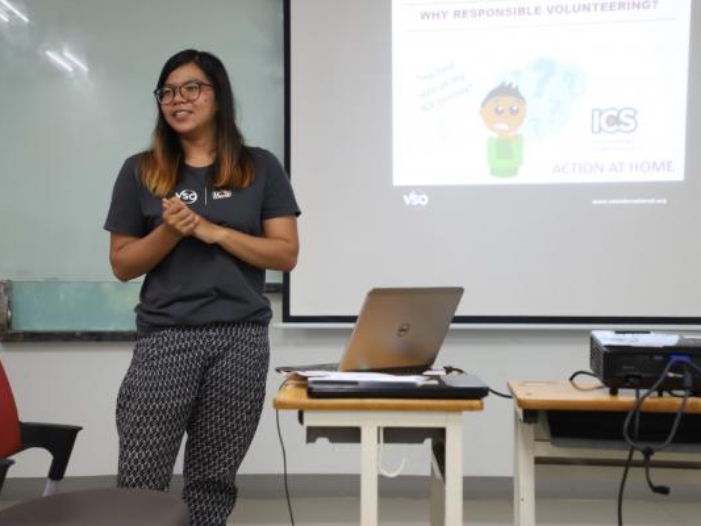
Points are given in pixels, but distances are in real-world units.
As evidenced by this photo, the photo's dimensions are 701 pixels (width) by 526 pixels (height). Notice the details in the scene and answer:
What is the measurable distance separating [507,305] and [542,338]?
221 millimetres

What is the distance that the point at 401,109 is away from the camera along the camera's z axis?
2794 mm

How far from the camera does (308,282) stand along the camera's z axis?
9.27 feet

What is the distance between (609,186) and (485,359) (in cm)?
87

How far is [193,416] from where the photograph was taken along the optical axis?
157 cm

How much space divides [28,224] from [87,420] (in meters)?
0.87

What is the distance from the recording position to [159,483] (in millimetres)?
1541

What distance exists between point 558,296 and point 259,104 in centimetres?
149

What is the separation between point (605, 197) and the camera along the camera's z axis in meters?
2.73

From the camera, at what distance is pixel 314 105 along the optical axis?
2.81 metres

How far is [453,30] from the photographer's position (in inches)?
109

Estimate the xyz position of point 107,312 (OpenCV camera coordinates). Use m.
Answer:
(-1.03, 0.21, 2.88)

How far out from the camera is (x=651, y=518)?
2.69m

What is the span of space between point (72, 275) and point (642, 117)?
2.44 metres

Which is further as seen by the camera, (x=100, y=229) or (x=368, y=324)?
(x=100, y=229)

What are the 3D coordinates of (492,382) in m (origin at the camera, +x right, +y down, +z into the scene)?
(0.60, 0.50, 2.86)

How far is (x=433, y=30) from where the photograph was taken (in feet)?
9.09

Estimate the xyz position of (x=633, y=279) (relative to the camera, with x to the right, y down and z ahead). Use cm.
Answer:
(114, 7, 272)

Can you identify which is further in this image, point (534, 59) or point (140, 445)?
point (534, 59)

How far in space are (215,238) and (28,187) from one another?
1.78 meters

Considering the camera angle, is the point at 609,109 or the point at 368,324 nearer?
the point at 368,324
